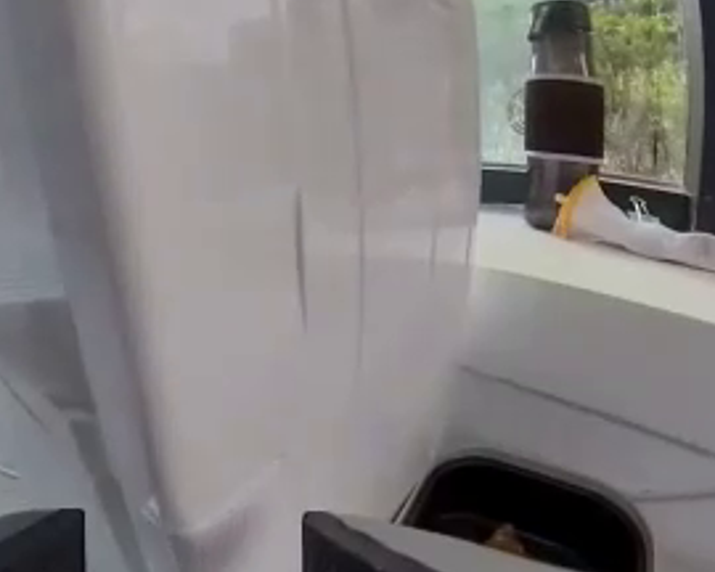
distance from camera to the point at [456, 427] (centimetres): 41
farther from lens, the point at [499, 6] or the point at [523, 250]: point at [499, 6]
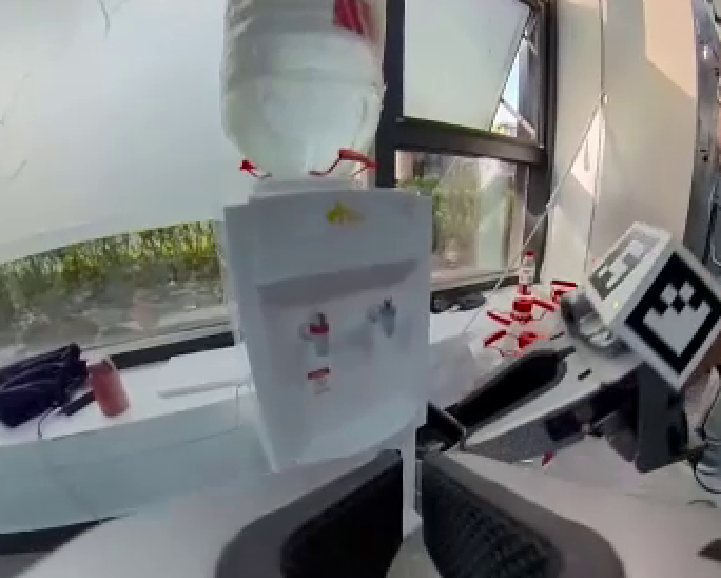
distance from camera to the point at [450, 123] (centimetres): 112
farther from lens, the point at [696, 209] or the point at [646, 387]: point at [696, 209]
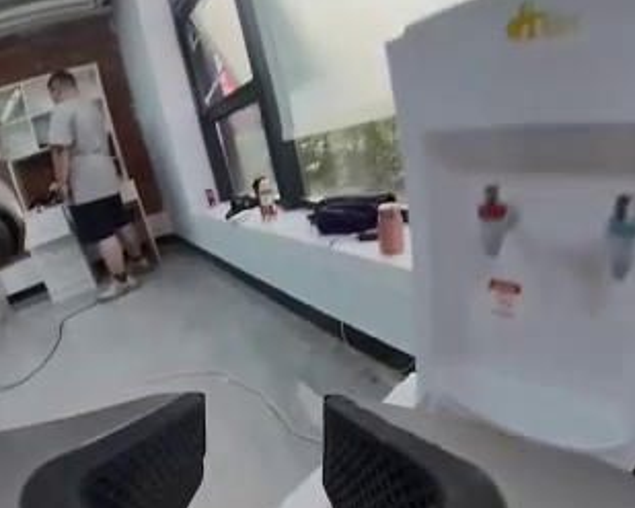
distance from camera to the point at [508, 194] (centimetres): 27
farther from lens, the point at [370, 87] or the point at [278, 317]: point at [278, 317]
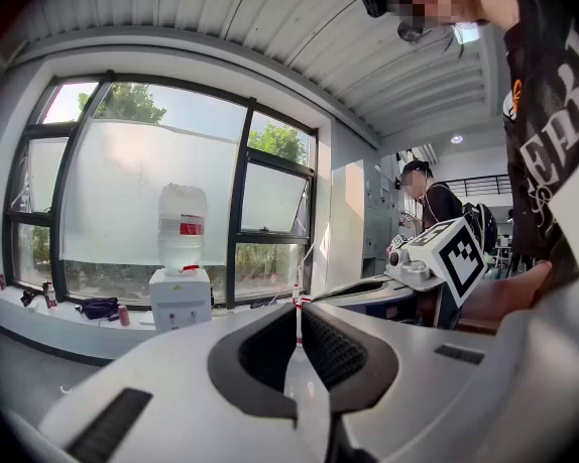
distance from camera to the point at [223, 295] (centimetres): 140
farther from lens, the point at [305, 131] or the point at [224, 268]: point at [305, 131]
